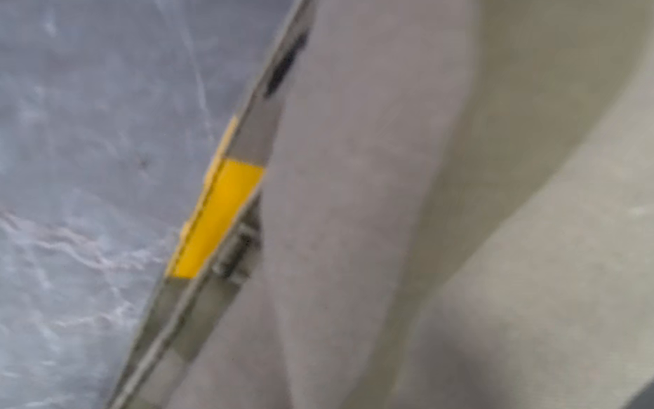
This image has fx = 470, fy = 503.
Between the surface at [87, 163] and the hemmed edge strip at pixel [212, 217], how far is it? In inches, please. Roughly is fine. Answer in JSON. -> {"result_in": 1}
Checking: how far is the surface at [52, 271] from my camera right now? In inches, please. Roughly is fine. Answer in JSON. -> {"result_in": 4}
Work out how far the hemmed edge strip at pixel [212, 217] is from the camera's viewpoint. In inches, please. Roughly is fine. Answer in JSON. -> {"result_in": 4}
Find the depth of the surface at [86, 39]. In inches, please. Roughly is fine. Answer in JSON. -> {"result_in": 4}
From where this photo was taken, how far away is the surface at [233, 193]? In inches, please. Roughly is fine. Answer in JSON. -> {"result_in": 4}
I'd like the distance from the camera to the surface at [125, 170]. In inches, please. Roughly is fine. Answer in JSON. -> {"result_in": 4}
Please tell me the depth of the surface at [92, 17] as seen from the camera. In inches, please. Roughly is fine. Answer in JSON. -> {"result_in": 4}
